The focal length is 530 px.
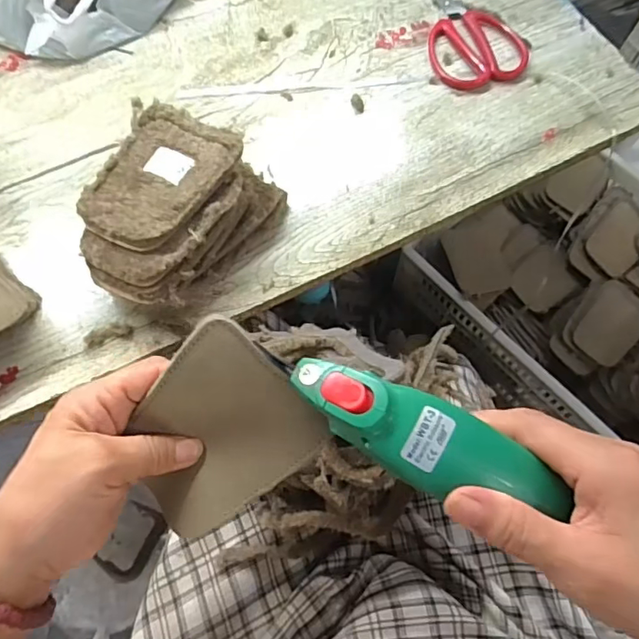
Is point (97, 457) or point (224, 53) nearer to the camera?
point (97, 457)

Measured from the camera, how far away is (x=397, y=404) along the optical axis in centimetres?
23.2

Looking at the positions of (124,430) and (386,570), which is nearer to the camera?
(124,430)

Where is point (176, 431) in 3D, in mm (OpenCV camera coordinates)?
(-78, 61, 288)

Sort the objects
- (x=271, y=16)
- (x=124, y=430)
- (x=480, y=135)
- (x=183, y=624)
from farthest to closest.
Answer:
(x=271, y=16)
(x=480, y=135)
(x=183, y=624)
(x=124, y=430)

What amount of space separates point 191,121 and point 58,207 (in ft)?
0.513

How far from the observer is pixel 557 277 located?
3.008ft

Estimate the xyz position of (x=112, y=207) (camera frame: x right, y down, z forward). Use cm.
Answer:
(-16.1, -8.7, 41.1)

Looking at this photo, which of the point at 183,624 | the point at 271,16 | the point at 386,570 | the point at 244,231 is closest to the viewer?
the point at 183,624

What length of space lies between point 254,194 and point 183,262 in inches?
3.80

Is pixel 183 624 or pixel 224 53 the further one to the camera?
pixel 224 53

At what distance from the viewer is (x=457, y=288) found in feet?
2.753

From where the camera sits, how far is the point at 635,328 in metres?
0.865

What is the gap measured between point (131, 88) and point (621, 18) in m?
1.374

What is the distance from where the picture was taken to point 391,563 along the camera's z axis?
40.7 cm

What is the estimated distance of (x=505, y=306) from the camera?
36.22 inches

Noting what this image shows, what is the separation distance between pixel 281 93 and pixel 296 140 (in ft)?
0.207

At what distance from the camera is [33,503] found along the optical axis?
23.5cm

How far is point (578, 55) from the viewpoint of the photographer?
57.4cm

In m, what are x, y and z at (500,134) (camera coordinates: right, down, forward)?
(0.179, -0.182, 0.530)

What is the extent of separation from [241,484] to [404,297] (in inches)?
29.86

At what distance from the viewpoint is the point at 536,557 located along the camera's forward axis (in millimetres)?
210

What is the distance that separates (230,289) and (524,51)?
405 millimetres
